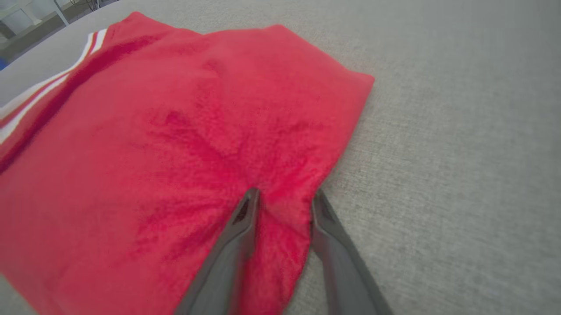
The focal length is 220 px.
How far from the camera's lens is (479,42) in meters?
0.114

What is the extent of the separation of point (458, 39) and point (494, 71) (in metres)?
0.030

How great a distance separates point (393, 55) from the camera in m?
0.127

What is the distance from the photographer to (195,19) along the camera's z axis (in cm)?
22.5

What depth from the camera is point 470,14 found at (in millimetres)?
129

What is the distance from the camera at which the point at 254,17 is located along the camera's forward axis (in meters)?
0.195

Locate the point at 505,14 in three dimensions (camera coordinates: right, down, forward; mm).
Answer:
(139, -99, 123)

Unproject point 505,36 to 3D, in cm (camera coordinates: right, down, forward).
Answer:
(12.6, -7.7, 11.2)

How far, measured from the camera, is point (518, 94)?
0.095 m

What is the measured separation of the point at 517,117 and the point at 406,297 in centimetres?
9.5

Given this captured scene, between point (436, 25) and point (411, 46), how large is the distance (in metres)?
0.025

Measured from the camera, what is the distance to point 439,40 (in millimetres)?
122

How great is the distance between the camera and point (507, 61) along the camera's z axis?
0.340 feet

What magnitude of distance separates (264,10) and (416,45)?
5.54 inches

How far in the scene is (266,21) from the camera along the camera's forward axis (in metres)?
0.183

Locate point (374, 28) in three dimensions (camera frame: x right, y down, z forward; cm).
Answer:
(6.3, -9.7, 14.2)

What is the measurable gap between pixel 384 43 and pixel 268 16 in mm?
109
